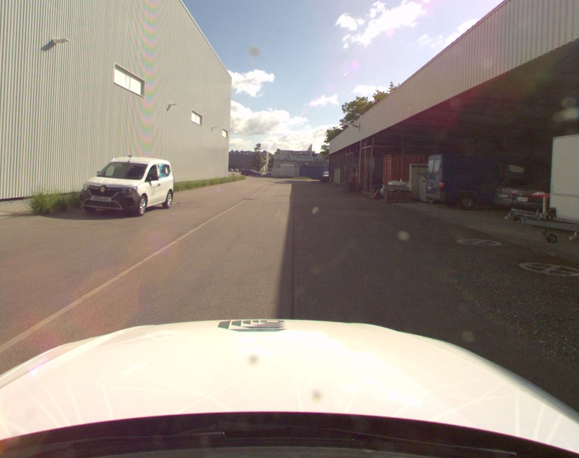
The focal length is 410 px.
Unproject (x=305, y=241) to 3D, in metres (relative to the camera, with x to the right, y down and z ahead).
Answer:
(0.30, 0.23, 9.06)

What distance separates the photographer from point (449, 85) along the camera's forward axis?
1326 centimetres

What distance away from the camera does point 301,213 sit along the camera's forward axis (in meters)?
14.8

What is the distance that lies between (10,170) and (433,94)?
14893mm

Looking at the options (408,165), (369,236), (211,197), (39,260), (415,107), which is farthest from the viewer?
(408,165)

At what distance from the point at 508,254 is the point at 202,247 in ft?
18.8

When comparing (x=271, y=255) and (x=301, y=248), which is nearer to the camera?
(x=271, y=255)

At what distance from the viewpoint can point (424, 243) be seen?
9177 mm

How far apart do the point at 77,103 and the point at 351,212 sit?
40.2 ft

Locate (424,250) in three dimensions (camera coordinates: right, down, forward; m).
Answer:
(2.58, 0.36, 8.40)

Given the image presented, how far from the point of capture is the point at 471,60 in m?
11.6

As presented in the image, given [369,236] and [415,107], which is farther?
[415,107]

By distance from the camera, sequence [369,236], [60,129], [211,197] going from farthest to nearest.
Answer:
1. [211,197]
2. [60,129]
3. [369,236]

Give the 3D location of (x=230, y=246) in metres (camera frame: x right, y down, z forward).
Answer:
(-1.22, 0.33, 8.28)

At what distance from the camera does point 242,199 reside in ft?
73.1

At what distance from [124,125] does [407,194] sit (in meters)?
15.3

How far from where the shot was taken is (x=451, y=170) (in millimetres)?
17282

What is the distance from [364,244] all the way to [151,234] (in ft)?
15.5

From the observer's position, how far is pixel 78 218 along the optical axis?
10.7 meters

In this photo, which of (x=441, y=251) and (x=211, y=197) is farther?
(x=211, y=197)

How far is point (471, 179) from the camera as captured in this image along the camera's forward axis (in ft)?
56.8

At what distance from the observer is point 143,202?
1202 cm

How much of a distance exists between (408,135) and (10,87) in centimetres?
3400
